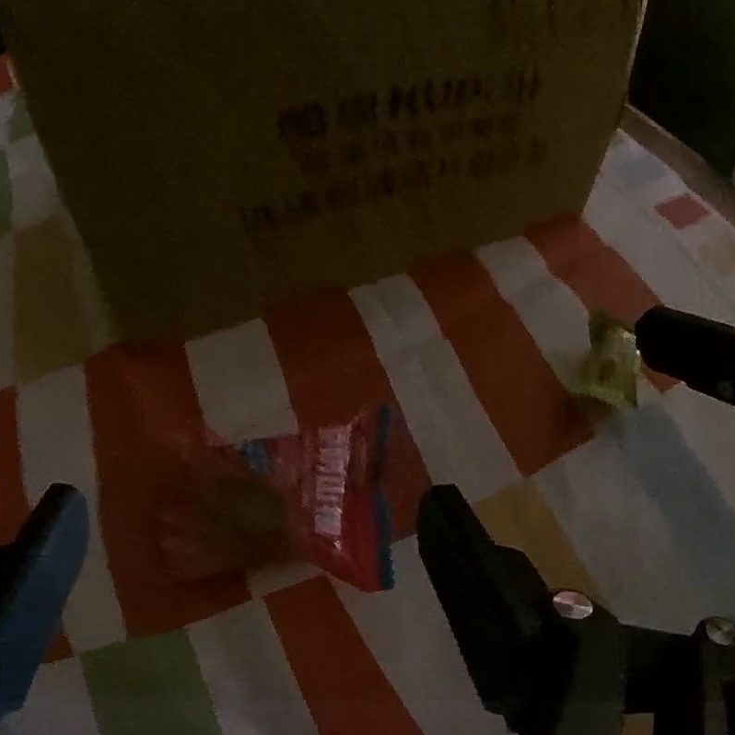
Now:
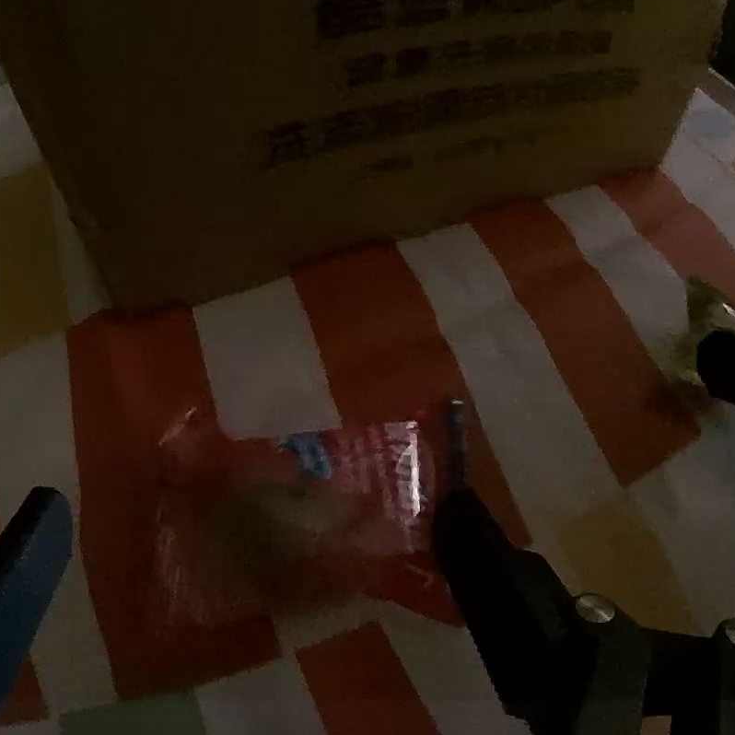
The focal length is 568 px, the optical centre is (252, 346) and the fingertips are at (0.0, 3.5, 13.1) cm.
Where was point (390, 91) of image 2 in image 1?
[337, 177]
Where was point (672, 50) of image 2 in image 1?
[575, 125]
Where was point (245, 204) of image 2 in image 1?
[227, 263]
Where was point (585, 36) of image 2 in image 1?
[494, 122]
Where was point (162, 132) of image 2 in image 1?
[167, 212]
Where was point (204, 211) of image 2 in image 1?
[196, 268]
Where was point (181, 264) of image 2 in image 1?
[177, 308]
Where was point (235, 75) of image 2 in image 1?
[219, 171]
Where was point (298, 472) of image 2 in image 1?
[247, 470]
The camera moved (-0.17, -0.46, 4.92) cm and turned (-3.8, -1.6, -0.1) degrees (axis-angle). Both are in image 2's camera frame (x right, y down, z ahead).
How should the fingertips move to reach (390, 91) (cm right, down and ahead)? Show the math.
Same point in image 1: (337, 177)
Lens distortion: too large to triangulate
Depth ≈ 13.0 cm
Right of the camera ≈ 3.5 cm
Down from the camera ≈ -6.4 cm
Offset = (right, down, depth) - fingertips = (3.5, -6.4, 13.0) - (0.0, 3.5, 13.1) = (3.5, -9.9, -0.1) cm
Would closing now pinch that exact spot? no
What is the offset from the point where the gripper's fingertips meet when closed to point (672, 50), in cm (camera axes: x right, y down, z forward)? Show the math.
Same point in image 1: (575, 125)
Lens distortion: too large to triangulate
Depth ≈ 13.4 cm
Right of the camera ≈ 14.4 cm
Down from the camera ≈ -10.2 cm
Offset = (right, down, depth) - fingertips = (14.4, -10.2, 13.4) - (0.0, 3.5, 13.1) = (14.4, -13.7, 0.3) cm
Would closing now pinch that exact spot? no
